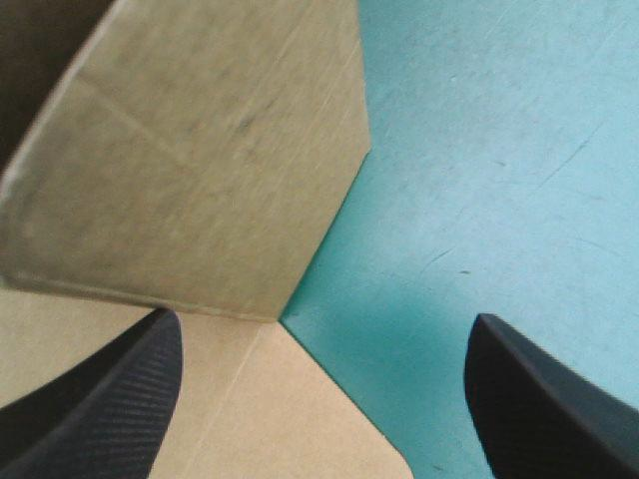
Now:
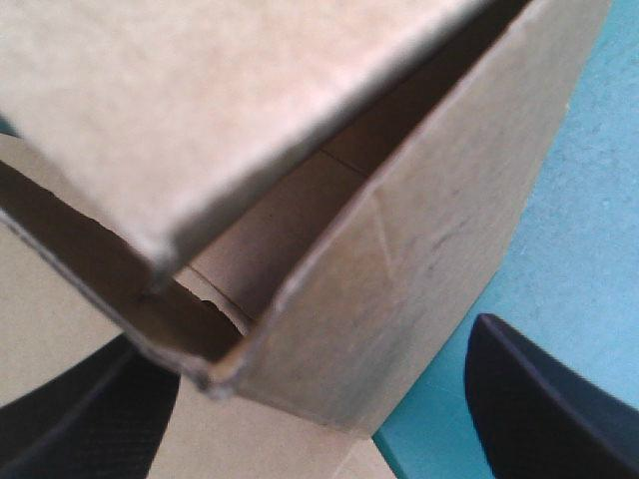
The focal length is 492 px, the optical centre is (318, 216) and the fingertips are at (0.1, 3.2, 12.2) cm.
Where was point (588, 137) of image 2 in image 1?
[433, 20]
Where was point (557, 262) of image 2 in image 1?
[417, 139]
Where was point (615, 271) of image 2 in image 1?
[467, 139]
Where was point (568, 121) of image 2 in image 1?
[415, 6]
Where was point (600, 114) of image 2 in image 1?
out of view
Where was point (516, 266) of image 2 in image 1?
[383, 149]
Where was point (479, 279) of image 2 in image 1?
[341, 162]
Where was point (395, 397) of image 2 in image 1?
[288, 280]
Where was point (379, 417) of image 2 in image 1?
[276, 300]
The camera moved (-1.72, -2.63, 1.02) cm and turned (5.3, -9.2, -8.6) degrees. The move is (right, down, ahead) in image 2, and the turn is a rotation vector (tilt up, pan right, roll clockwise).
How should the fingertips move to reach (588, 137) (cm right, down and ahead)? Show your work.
In image 1: (433, 20)
Lens distortion: small
Corrected for the turn = (433, 20) rotated by (-5.3, 9.2, 8.6) degrees = (541, 87)
Parallax in y = 87 - 137 = -50 px
Pixels from centre = 87 - 216 = -129 px
Depth = (focal length * move down - pixels from centre * move ahead) / parallax = (492 * (-2.63) - (-129) * 1.02) / (-50) = (-1293.96 - (-131.58)) / (-50) = -1162.38 / (-50) = 23.2 cm
Right of the camera = (x - centre x) * depth / focal length = (588 - 318) * 23.2 / 492 = 12.7 cm
Down from the camera = (y - centre y) * depth / focal length = (137 - 216) * 23.2 / 492 = -3.7 cm
Offset = (right, down, depth) - fingertips = (12.7, -3.7, 23.2) - (0.1, 3.2, 12.2) = (12.6, -6.9, 11.0) cm
Would closing now pinch that exact spot? no
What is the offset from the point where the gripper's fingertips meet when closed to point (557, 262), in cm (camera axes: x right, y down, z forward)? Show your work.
In image 1: (417, 139)
Lens distortion: small
Corrected for the turn = (417, 139) rotated by (-5.3, 9.2, 8.6) degrees = (509, 205)
Parallax in y = 205 - 262 = -57 px
Pixels from centre = 205 - 216 = -11 px
Depth = (focal length * move down - pixels from centre * move ahead) / parallax = (492 * (-2.63) - (-11) * 1.02) / (-57) = (-1293.96 - (-11.22)) / (-57) = -1282.74 / (-57) = 22.5 cm
Right of the camera = (x - centre x) * depth / focal length = (557 - 318) * 22.5 / 492 = 10.9 cm
Down from the camera = (y - centre y) * depth / focal length = (262 - 216) * 22.5 / 492 = 2.1 cm
Offset = (right, down, depth) - fingertips = (10.9, 2.1, 22.5) - (0.1, 3.2, 12.2) = (10.8, -1.1, 10.3) cm
Would closing now pinch that exact spot? no
